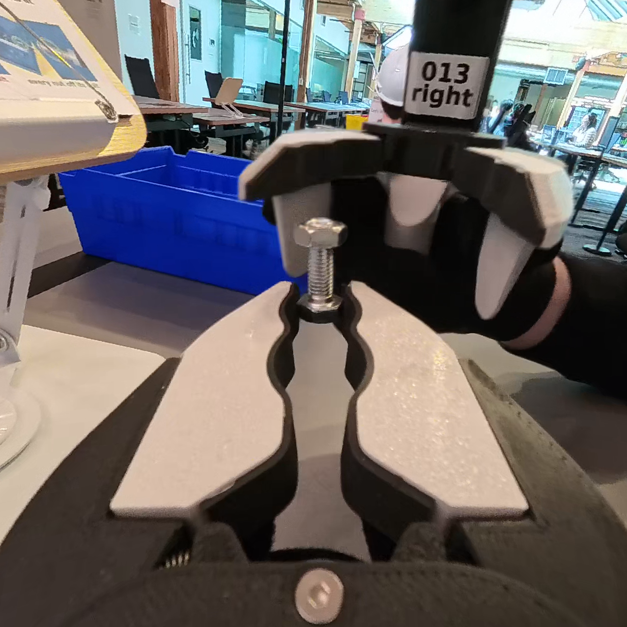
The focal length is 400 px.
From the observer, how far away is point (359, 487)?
7.1 centimetres

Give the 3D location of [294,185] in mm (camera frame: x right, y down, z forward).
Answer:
(-6, -45, 139)

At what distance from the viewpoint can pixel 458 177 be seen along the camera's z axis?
0.164m

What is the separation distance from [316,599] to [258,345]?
57mm

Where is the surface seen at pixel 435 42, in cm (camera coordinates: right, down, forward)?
(6.1, -13.4, 19.8)

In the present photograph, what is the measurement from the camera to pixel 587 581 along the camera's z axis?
0.172 feet

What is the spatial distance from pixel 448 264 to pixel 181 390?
15.6 cm

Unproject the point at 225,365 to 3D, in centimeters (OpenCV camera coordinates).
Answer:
(-2.0, 1.2, 9.1)

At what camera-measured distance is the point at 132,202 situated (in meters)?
0.412

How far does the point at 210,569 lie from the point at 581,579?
0.165 ft

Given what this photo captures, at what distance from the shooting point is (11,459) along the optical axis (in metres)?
0.219

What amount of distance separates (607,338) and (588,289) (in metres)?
0.042

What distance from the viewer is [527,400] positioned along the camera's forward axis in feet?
1.072

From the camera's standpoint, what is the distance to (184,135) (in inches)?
116.44

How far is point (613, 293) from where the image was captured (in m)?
0.282

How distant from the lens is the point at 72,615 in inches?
1.99
